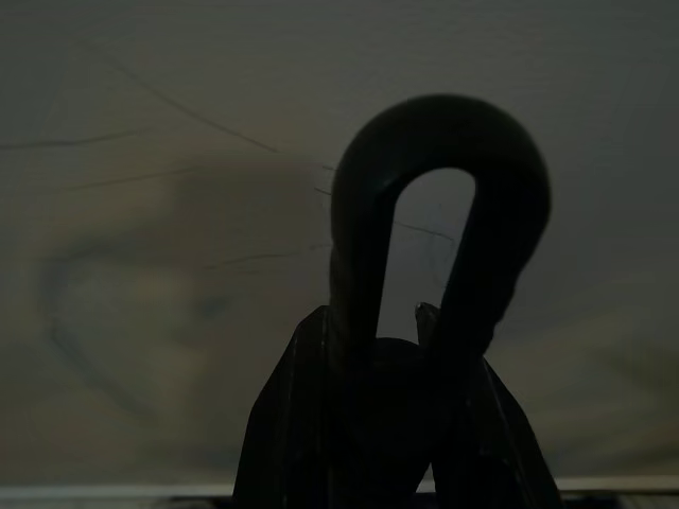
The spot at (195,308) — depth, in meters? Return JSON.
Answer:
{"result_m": 0.216}
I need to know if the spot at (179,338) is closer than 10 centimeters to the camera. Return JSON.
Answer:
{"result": false}
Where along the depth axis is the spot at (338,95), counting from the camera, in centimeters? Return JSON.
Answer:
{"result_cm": 15.4}
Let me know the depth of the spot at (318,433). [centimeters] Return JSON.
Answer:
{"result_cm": 6.6}
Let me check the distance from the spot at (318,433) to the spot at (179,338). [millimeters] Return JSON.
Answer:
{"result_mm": 186}
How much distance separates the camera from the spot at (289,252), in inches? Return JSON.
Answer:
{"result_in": 7.6}
